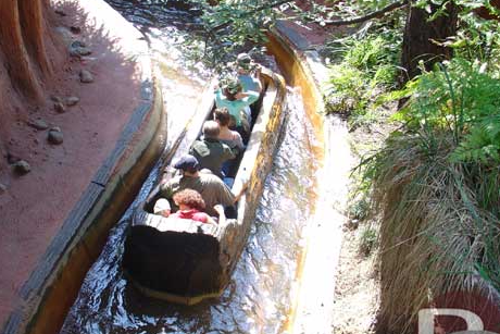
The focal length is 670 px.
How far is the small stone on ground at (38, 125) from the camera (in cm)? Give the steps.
Edge pixels: (29, 119), (48, 128)
Actual span ≈ 22.5 cm
Span in the image = √((48 − 29)² + (128 − 119)²) = 21 px
Distance = focal length × actual span ÷ span in the image = 670 × 22.5 ÷ 21 = 717.9 cm
